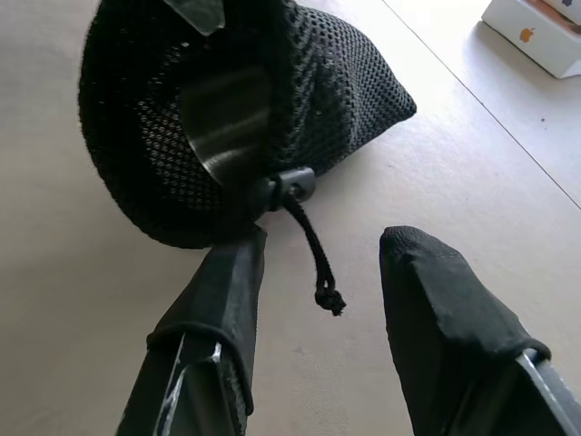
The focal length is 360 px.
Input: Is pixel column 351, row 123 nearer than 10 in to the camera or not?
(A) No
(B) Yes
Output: (B) Yes
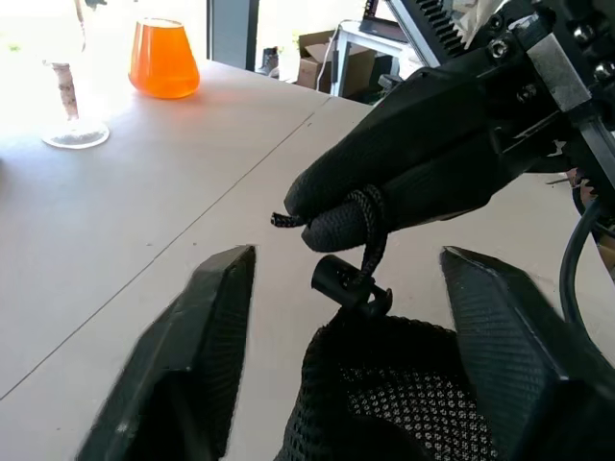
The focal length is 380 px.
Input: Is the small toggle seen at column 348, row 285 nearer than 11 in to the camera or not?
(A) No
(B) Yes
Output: (B) Yes
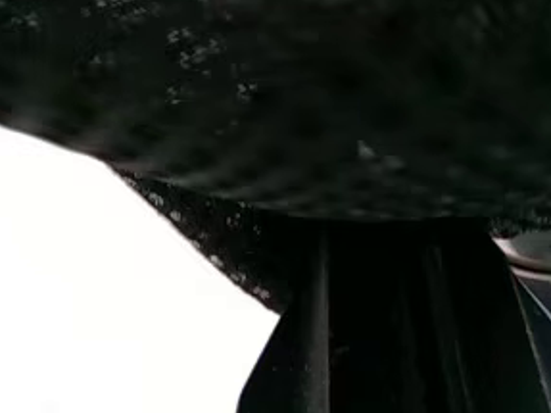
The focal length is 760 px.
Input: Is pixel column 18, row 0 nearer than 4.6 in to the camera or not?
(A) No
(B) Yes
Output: (B) Yes
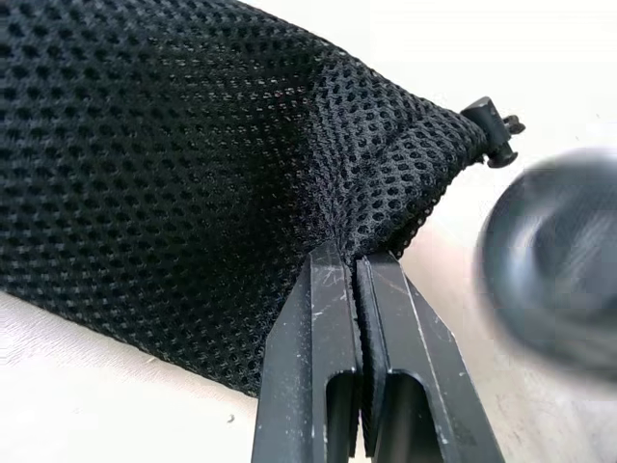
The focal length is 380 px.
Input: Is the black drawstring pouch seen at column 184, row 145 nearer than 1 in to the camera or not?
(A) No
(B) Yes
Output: (A) No
